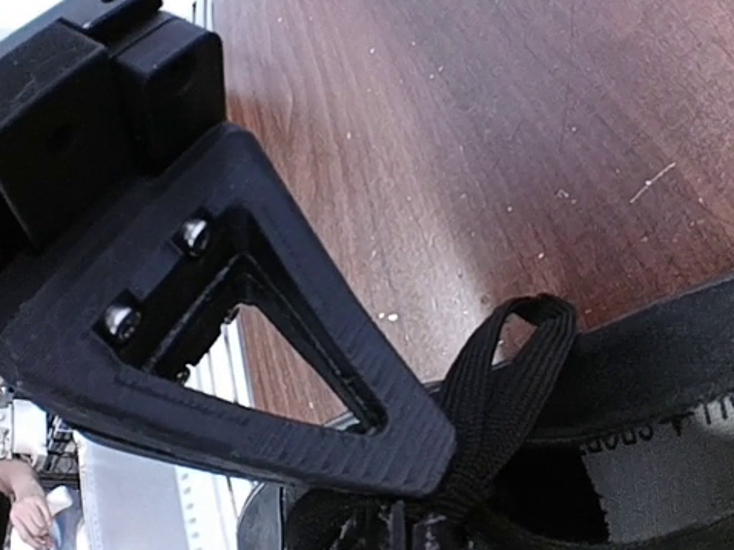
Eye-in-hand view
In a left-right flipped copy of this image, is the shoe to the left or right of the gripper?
left
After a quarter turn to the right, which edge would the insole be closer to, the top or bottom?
bottom
